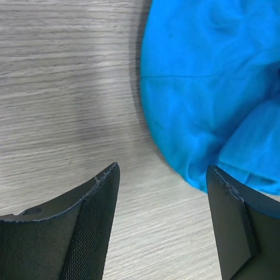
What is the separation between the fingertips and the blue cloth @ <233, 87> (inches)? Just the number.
3.3

